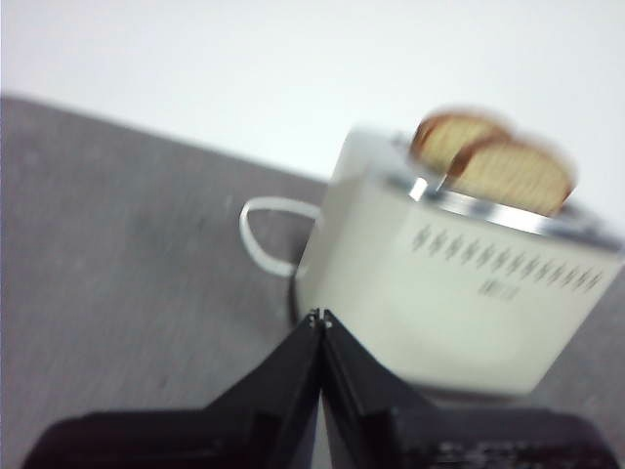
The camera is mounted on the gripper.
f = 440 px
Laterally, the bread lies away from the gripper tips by 0.140 m to the right.
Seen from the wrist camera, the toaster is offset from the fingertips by 0.108 m to the right.
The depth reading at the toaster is 0.343 m.
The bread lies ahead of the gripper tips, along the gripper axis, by 0.210 m.
